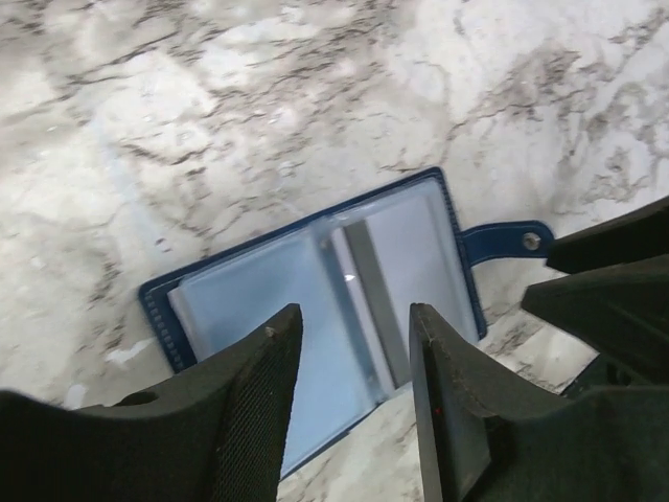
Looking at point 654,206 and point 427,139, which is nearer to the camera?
point 654,206

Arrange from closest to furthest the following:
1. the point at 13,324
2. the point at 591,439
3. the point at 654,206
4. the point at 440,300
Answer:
the point at 591,439, the point at 13,324, the point at 654,206, the point at 440,300

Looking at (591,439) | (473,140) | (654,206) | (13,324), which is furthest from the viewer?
(473,140)

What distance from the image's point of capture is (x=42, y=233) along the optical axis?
16.6cm

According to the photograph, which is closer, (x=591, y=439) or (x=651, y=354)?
(x=591, y=439)

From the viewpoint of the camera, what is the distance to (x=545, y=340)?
0.958 ft

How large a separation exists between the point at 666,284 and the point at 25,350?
0.23 meters

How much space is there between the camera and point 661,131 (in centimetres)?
34.8

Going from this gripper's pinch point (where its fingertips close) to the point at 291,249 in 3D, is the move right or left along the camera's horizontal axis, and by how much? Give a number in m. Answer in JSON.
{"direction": "left", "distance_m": 0.026}

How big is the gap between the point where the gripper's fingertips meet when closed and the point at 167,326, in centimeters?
7.8

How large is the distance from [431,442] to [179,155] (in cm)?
14.3

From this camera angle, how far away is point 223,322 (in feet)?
0.61

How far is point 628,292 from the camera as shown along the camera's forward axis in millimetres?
160

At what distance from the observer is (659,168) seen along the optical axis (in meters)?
0.35

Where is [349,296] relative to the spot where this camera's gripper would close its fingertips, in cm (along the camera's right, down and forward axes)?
(0.0, 0.1, 6.2)

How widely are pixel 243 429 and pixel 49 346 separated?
11.9 cm

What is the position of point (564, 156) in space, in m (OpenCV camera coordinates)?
(0.156, -0.064, 0.293)

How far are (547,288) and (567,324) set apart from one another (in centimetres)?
1.8

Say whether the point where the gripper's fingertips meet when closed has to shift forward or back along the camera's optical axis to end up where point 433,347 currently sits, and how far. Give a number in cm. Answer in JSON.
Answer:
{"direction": "back", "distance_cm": 4.6}

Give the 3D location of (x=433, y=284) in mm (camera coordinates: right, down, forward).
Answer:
(51, 18, 230)

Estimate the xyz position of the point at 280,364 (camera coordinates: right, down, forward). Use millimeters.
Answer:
(-13, 28, 113)

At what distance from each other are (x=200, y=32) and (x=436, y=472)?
0.18m

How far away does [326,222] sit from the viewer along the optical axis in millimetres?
211

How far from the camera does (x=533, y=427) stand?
0.04 m

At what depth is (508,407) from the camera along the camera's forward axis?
2.55 inches

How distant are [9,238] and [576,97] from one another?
1.054 feet

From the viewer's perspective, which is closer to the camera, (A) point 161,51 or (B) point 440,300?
(A) point 161,51
